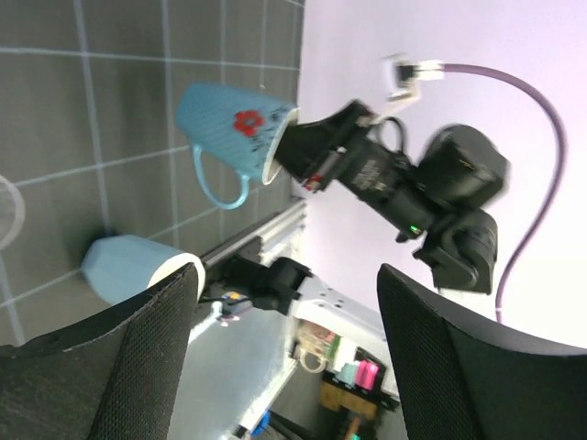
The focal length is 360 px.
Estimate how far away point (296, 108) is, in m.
0.340
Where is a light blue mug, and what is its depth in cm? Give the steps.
Location: (237, 124)
Opposite edges: (183, 130), (278, 163)
Apparent size = sqrt((278 - 183)^2 + (163 - 130)^2) = 101 px
Physical size ≈ 9.9 cm
Depth = focal length * physical size / apparent size = 360 * 9.9 / 101 = 35.3 cm
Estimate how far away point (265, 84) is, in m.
0.618
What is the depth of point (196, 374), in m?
0.654
